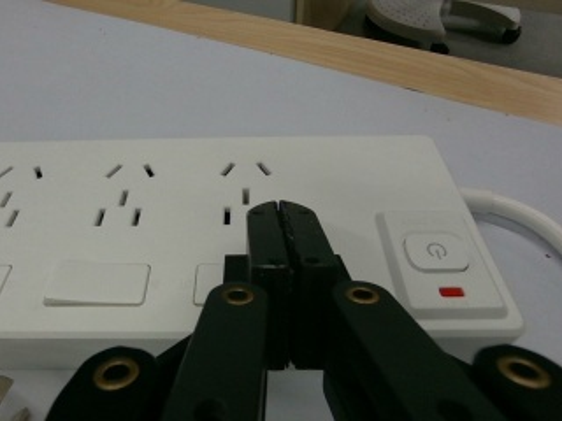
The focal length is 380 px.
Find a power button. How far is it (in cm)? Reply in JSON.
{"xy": [436, 249], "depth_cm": 11.6}
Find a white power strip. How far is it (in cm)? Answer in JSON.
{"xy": [53, 242], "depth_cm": 12.5}
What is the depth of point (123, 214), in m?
0.132
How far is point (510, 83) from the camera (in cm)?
26.2
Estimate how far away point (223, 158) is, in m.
0.150
